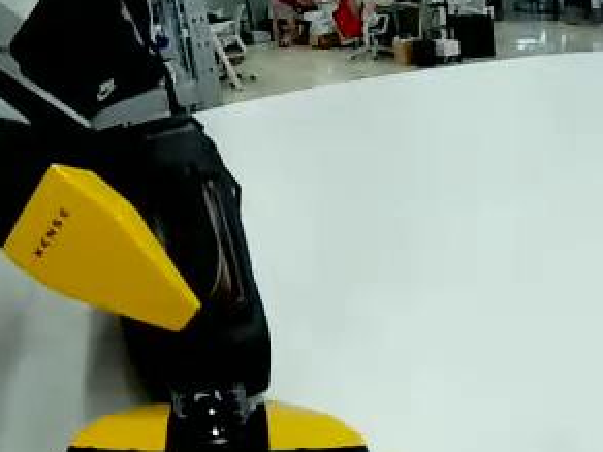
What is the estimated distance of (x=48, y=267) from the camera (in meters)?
0.09

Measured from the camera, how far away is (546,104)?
0.41 m

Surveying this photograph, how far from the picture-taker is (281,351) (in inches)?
6.37

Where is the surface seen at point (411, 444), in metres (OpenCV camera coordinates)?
(0.036, 0.067, 0.120)

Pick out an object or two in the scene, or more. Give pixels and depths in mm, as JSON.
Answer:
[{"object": "black tape measure", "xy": [195, 234], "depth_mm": 118}]

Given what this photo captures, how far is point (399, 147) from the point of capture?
337mm

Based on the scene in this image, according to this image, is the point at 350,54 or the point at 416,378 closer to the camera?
the point at 416,378

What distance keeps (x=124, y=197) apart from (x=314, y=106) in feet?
1.27

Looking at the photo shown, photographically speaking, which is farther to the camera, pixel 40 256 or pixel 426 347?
pixel 426 347

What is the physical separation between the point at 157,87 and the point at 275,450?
1.06 metres

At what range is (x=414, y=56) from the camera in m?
4.47

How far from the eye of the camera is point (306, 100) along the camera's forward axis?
50.7cm

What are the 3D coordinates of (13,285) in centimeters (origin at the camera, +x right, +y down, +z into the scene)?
(-16.4, 3.8, 21.1)

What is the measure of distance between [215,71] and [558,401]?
0.94 m

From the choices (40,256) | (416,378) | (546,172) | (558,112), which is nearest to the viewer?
(40,256)

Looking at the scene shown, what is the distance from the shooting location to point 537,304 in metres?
0.17

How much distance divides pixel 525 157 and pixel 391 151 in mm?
106

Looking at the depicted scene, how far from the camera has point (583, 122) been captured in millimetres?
349
